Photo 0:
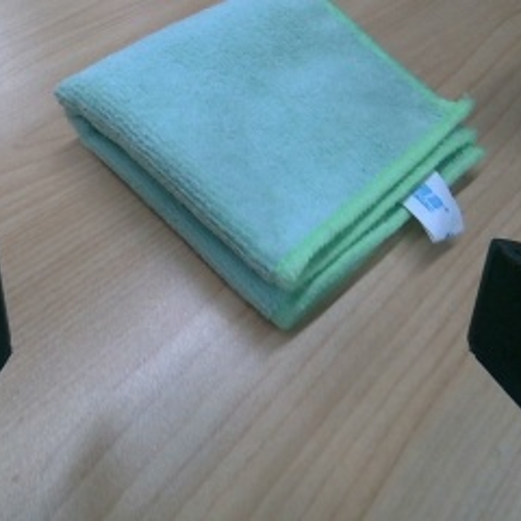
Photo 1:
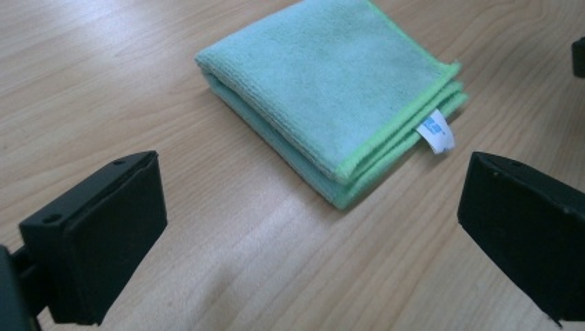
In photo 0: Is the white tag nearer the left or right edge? right
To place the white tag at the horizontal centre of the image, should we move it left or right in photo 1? left
